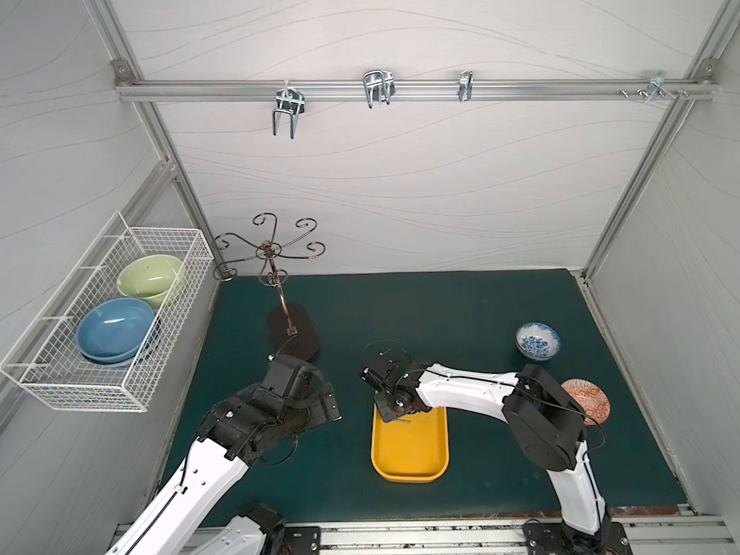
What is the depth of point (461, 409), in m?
0.618
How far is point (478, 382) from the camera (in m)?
0.594
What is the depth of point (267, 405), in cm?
54.6
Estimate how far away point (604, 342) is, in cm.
108.4
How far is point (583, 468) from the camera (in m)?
0.573
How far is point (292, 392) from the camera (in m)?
0.564
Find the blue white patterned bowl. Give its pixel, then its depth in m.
(539, 341), 1.058 m
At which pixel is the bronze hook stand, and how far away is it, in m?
(293, 332), 1.072 m
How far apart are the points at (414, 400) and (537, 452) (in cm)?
22.0
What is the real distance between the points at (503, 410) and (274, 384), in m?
0.324
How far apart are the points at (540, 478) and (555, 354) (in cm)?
31.4
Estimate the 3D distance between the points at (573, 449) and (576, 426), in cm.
3.1
